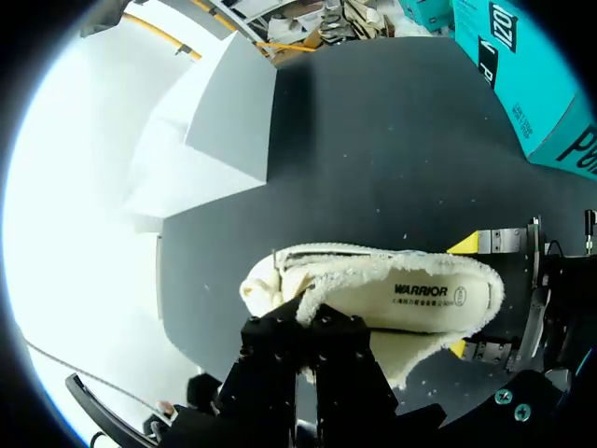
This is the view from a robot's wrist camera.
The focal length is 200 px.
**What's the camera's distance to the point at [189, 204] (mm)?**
348 millimetres

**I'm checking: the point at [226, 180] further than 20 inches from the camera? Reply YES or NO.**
NO

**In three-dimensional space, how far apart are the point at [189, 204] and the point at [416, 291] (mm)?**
405 millimetres

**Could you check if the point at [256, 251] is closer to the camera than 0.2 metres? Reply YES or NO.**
NO

